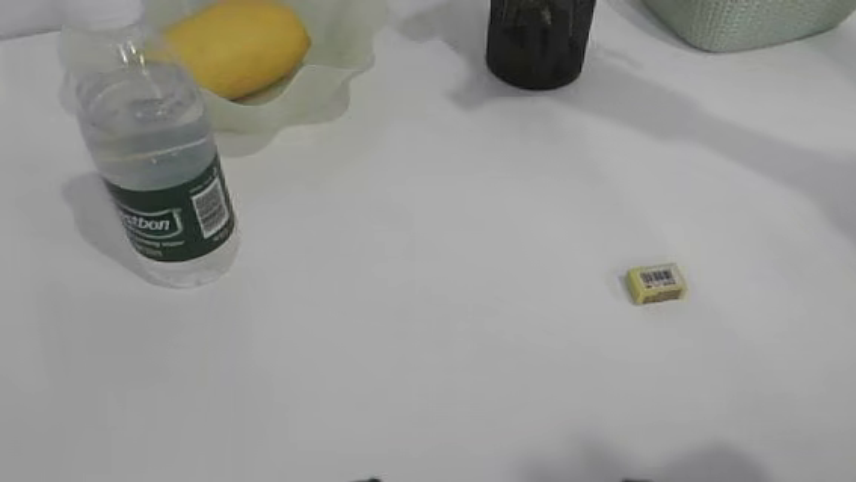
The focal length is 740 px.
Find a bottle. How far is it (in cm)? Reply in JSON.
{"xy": [136, 98], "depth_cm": 34.6}
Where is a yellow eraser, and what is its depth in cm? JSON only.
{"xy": [658, 283], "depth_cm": 44.6}
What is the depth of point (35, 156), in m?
0.483
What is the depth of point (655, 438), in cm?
39.3
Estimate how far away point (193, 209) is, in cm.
38.6
